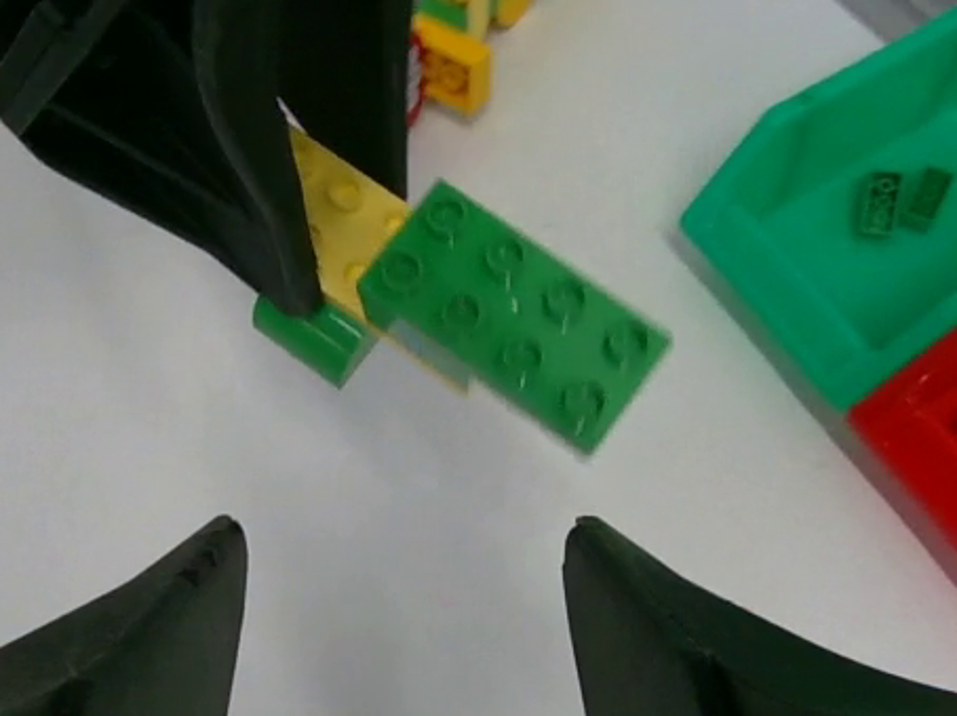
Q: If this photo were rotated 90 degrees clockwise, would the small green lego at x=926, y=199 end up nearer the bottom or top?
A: bottom
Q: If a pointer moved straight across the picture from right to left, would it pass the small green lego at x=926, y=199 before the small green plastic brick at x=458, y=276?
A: yes
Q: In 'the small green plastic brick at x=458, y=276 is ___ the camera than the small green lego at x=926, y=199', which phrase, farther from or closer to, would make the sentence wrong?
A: farther from
